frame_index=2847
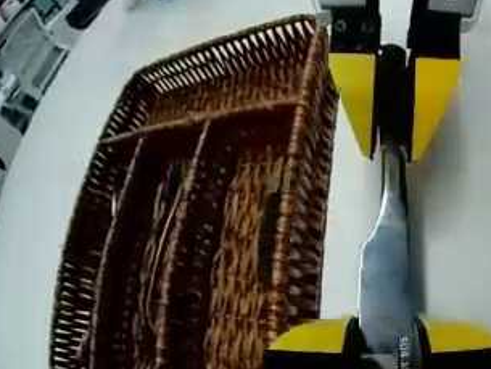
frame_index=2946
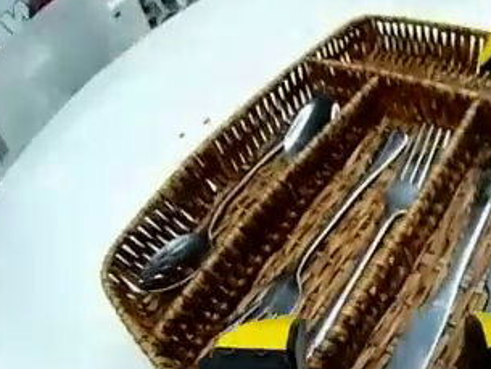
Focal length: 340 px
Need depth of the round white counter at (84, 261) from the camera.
333 millimetres

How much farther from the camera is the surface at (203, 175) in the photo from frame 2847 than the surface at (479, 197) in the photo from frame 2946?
72 millimetres

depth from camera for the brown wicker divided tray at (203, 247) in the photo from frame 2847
246 millimetres

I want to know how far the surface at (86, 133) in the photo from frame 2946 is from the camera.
545 millimetres

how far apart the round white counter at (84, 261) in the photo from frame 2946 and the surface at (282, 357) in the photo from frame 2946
310 millimetres

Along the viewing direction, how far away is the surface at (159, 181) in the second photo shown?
350 millimetres

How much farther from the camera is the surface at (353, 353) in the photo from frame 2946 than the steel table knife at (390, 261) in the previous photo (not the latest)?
32 millimetres

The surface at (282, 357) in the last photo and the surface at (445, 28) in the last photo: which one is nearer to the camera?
the surface at (282, 357) in the last photo

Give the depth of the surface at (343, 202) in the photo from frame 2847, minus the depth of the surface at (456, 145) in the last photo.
53 millimetres

